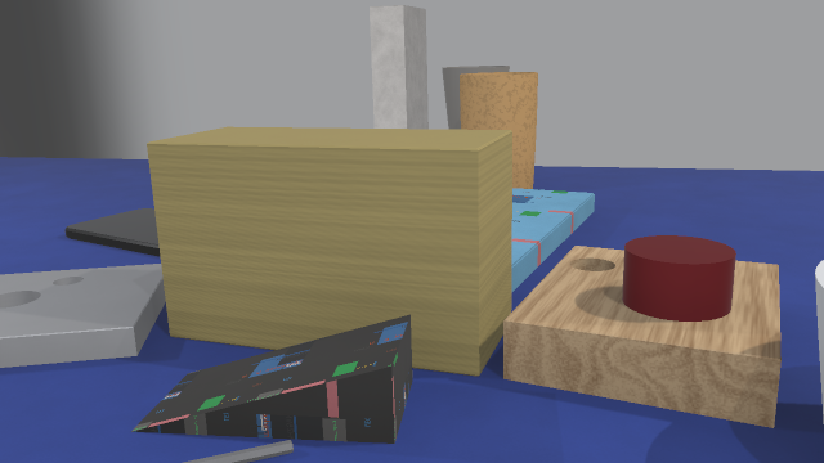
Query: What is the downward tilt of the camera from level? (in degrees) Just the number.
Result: 14
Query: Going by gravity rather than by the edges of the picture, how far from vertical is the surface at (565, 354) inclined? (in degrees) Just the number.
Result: 0
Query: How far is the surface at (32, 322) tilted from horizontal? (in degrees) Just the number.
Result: 0
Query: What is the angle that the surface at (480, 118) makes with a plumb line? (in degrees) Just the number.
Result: 1
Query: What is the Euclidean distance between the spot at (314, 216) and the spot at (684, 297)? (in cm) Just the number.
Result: 15.0
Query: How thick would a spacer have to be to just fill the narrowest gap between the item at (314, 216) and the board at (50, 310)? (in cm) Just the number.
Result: 1.1
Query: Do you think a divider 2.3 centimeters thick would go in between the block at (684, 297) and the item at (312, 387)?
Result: Yep.
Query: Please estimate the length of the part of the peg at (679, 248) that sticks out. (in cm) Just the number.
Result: 2.3
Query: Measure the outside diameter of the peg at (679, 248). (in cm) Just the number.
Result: 4.2
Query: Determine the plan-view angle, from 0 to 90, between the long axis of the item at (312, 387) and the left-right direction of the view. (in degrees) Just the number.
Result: 7
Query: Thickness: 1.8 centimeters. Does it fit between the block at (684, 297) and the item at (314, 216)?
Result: Nope.
